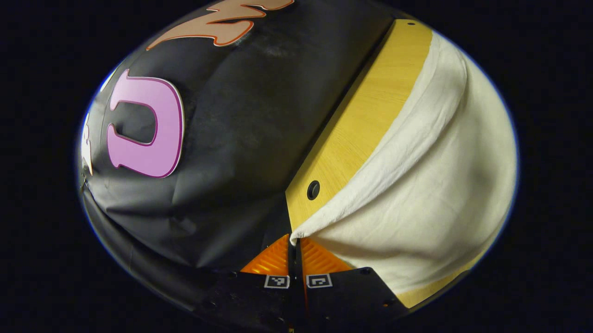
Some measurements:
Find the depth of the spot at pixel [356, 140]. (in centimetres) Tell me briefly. Somewhere near 28.8 cm.
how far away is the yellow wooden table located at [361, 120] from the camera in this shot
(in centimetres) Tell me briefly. Estimated at 28.7 cm.
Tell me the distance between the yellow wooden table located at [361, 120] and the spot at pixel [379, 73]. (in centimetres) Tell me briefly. roughly 17.7 cm
